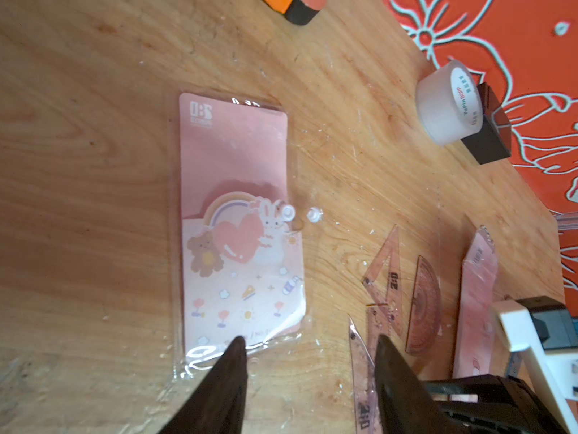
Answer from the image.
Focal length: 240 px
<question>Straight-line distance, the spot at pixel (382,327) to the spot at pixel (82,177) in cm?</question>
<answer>It's about 25.4 centimeters.</answer>
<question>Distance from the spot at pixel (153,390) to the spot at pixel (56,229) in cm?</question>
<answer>Estimated: 9.5 centimeters.</answer>
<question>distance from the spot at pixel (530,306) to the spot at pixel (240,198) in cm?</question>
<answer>I'd say 23.9 centimeters.</answer>
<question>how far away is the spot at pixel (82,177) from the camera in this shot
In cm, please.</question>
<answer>About 14.1 centimeters.</answer>
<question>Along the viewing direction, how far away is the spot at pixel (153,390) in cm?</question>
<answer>Its depth is about 14.4 centimeters.</answer>
